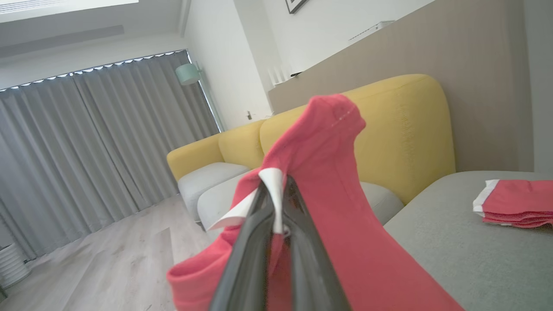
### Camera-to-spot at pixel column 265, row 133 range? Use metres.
Around 1.52 meters.

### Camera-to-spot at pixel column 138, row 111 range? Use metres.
Around 2.98 meters.

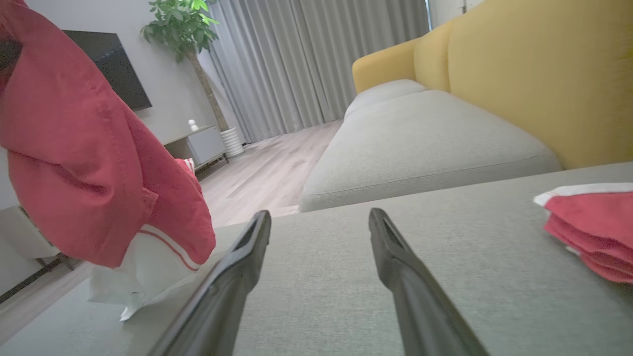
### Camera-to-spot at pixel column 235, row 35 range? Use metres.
Around 3.34 meters.

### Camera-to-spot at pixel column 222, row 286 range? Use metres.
Around 0.07 meters.

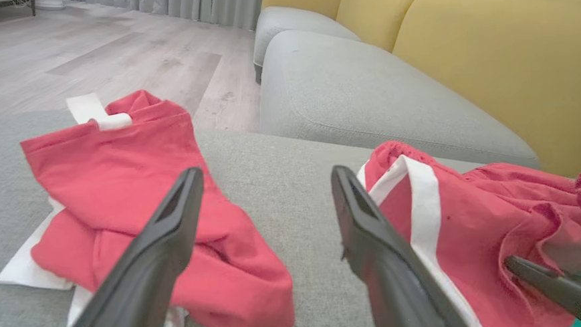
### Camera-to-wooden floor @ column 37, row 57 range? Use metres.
Around 1.51 meters.

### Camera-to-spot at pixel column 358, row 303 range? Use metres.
Around 0.22 meters.

